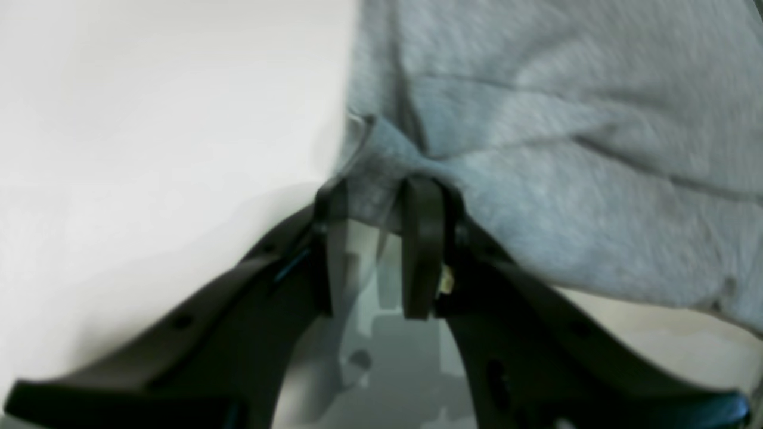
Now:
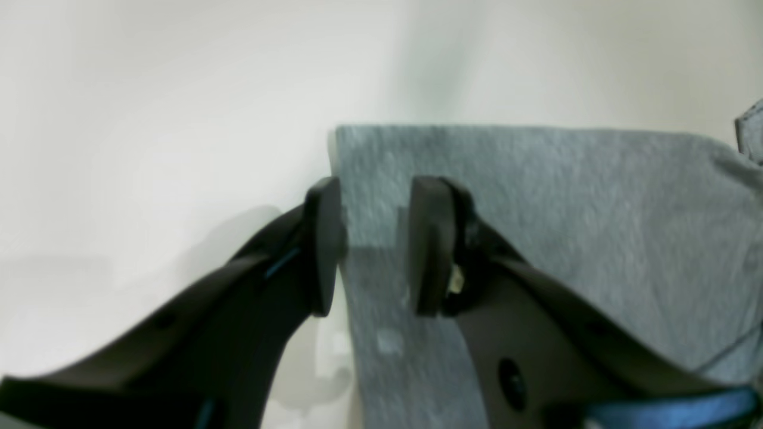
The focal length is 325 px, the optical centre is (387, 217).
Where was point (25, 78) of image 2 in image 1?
out of view
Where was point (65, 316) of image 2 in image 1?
out of view
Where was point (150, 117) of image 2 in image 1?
out of view
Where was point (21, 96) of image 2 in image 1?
out of view
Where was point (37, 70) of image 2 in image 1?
out of view
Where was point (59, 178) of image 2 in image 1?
out of view
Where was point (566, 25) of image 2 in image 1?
out of view
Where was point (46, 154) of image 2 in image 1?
out of view
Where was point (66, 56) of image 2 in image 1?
out of view
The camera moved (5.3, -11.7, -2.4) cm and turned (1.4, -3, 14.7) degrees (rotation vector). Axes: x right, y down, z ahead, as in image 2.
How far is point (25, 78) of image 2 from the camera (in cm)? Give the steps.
In image 1: out of view, so can't triangulate
Depth ~ 12.6 cm
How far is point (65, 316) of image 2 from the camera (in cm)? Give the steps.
In image 1: out of view, so can't triangulate
Depth ~ 12.9 cm
